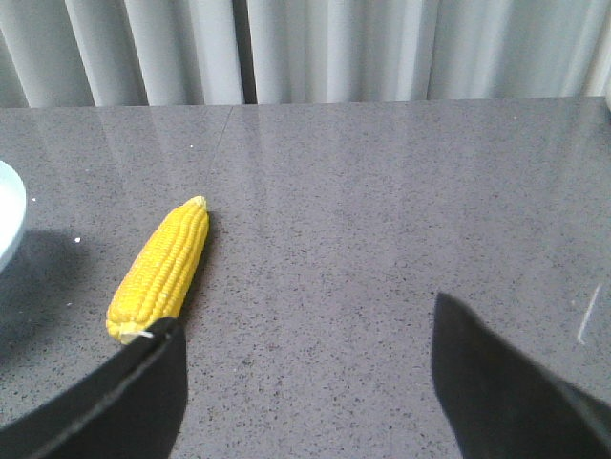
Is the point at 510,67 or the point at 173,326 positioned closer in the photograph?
the point at 173,326

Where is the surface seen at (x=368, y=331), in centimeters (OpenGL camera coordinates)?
(5.2, -9.0, -37.4)

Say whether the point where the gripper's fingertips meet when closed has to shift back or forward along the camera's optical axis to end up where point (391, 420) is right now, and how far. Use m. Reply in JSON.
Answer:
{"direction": "forward", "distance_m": 0.198}

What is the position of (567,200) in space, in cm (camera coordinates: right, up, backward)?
(28.4, 1.9, -50.8)

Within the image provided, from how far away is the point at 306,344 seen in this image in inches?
14.39

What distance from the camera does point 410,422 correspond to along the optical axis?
313 mm

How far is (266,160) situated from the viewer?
0.601 m

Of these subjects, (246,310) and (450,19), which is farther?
(450,19)

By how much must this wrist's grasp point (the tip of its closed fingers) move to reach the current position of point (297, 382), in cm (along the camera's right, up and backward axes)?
(-0.7, -8.5, -22.3)

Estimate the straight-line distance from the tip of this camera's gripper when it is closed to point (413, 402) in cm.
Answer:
23.9

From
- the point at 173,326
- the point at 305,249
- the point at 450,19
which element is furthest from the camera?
the point at 450,19

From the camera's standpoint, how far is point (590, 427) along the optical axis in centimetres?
6.5

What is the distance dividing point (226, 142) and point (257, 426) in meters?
0.415

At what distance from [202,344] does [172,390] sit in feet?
0.904

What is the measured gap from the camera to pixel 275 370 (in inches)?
13.70

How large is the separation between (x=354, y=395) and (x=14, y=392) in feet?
0.794

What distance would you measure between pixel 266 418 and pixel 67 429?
270mm

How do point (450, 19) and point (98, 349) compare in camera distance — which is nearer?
point (98, 349)

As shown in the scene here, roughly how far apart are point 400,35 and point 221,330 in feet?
1.675

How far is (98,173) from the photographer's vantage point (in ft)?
1.920

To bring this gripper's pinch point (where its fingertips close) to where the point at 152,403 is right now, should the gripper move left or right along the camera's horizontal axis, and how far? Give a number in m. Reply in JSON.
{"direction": "left", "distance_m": 0.033}

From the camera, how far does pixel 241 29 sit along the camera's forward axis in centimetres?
69.4

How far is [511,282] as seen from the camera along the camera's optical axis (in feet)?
1.352

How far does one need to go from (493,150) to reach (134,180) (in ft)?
1.469

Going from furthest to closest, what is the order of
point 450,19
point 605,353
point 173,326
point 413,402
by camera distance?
point 450,19, point 605,353, point 413,402, point 173,326

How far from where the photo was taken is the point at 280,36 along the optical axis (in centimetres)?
70.0

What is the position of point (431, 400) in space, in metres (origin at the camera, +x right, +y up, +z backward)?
(0.089, -0.124, -0.325)
